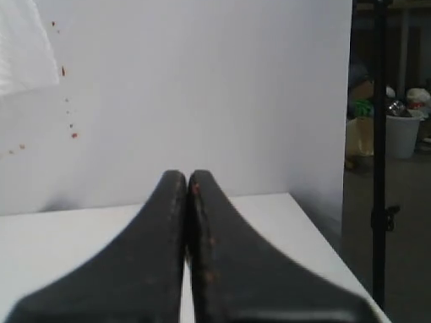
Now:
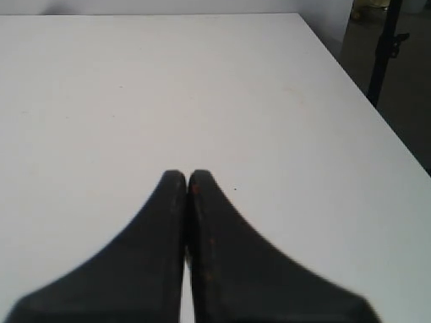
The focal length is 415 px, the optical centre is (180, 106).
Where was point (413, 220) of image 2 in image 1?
out of view
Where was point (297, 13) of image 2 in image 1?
[287, 193]
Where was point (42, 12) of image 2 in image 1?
[43, 208]
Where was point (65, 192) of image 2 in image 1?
out of view
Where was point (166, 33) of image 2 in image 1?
hidden
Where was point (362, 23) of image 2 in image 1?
[356, 171]
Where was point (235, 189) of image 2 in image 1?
out of view
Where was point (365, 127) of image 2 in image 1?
out of view
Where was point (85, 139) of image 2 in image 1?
out of view
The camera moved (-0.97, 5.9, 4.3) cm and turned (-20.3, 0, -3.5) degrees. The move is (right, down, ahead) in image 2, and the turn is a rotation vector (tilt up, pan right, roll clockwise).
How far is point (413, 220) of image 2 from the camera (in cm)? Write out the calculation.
Same point in image 1: out of view, so can't triangulate
Estimated depth ≈ 34.8 cm
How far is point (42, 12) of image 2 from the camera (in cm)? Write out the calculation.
Same point in image 1: (43, 208)
Lens distortion: small
Corrected for the turn = (43, 208) rotated by (20.3, 0, 3.5) degrees = (44, 50)
Disparity in y = 50 - 12 = 38 px
Pixels from centre = 50 - 106 = -56 px
Depth = (focal length · move down - pixels from centre · move ahead) / disparity = (415 · 5.9 - (-56) · 4.3) / 38 = (2448.5 - (-240.8)) / 38 = 2689.3 / 38 = 70.8 cm
